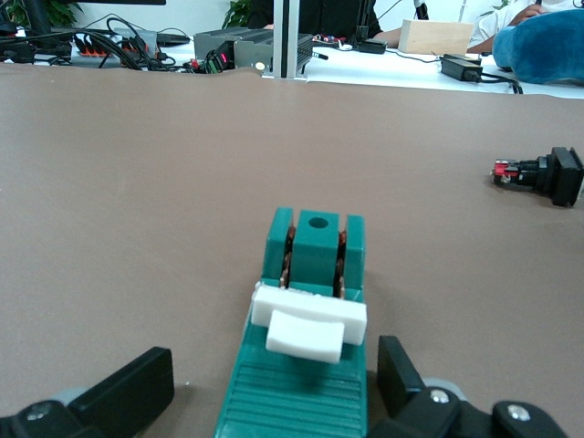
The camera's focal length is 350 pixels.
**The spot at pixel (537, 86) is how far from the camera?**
729 mm

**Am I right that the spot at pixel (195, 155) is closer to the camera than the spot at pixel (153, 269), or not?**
no

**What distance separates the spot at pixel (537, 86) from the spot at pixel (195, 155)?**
751 mm

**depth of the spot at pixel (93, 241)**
217 mm

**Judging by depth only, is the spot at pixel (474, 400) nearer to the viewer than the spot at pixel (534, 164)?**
yes

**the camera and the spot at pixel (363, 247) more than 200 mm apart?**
no

